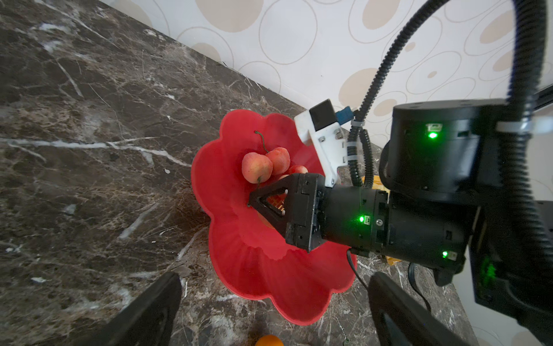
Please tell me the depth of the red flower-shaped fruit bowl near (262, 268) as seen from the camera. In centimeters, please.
Around 22.2 cm.
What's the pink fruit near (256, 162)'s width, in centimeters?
Around 4.1 cm.
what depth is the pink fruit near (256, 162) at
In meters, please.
Around 0.252 m.
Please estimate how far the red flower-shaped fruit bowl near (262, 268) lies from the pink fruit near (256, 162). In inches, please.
Around 4.7 in.
